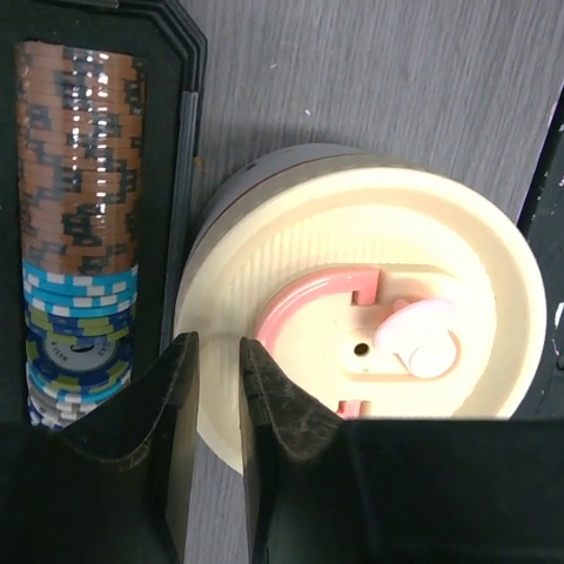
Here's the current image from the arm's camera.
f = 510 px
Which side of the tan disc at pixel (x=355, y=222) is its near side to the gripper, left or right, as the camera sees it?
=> left
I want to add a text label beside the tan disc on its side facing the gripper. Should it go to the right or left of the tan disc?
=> left
